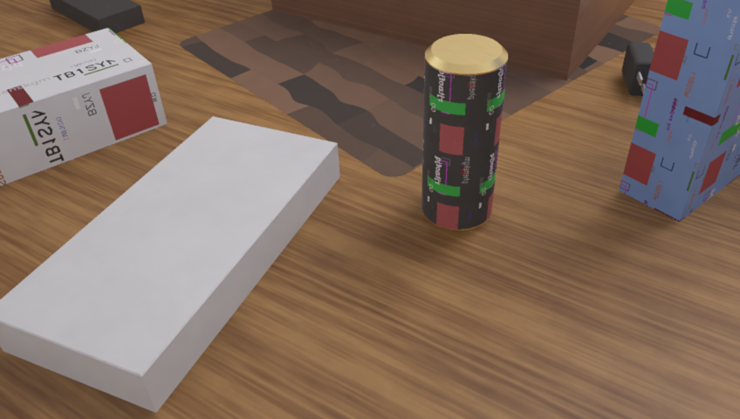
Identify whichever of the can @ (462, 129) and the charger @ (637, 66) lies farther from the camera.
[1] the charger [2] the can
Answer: 1
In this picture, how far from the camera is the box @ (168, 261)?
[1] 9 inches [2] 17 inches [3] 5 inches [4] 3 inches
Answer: 2
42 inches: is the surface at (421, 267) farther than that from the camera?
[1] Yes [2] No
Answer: 2
